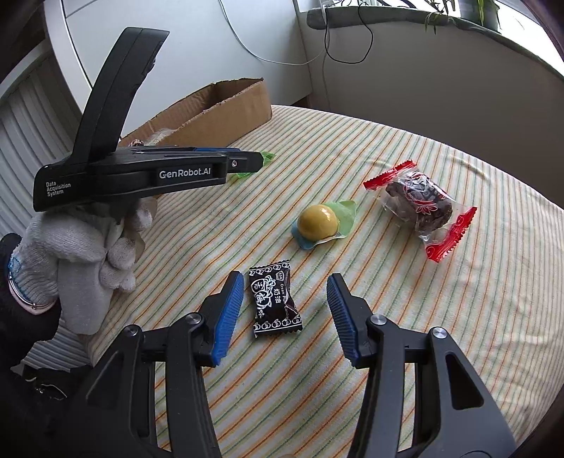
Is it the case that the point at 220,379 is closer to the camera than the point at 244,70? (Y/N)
Y
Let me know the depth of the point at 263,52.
46.6cm
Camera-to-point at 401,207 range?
14.1cm
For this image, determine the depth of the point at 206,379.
10.4cm
